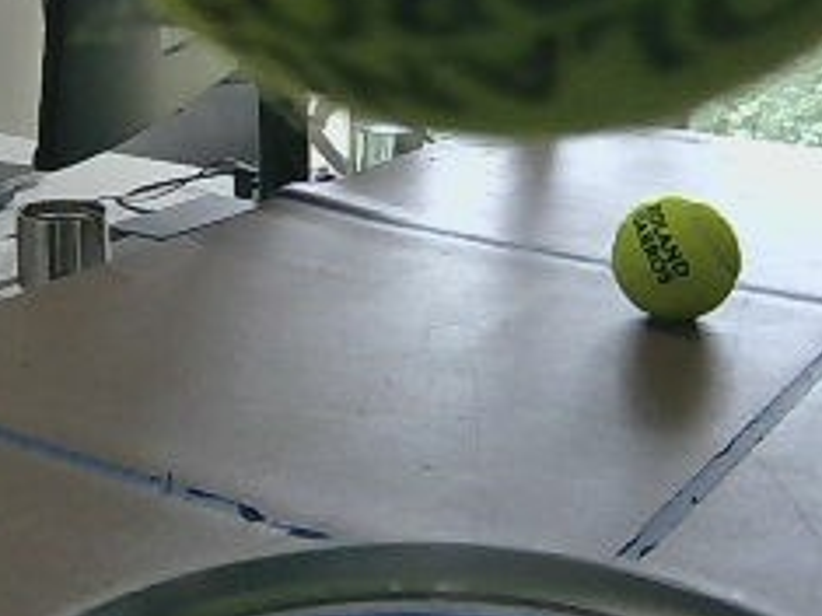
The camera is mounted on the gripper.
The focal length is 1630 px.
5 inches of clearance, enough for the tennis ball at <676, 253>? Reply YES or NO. YES.
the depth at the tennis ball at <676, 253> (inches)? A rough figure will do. ~34 inches.
